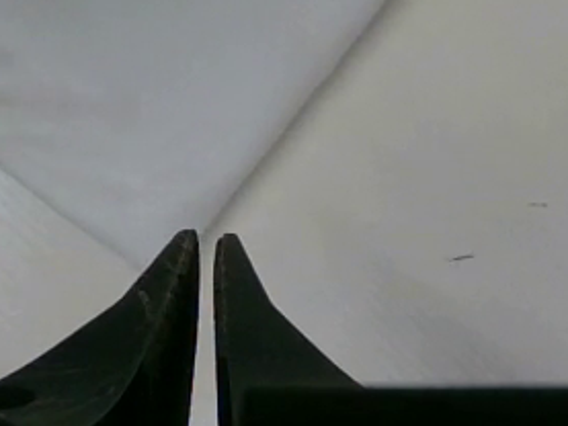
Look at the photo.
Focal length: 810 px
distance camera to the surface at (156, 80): 12.5 in
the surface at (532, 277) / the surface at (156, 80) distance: 6.7 in
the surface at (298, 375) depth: 3.4 in
